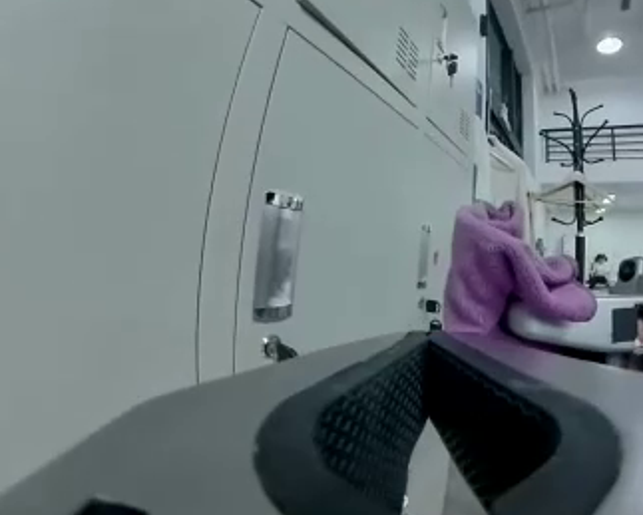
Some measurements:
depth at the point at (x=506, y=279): 5.1 inches
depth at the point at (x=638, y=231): 173.2 inches
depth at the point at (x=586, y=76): 150.1 inches
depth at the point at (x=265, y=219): 10.1 inches
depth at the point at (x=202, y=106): 7.9 inches
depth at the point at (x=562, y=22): 113.4 inches
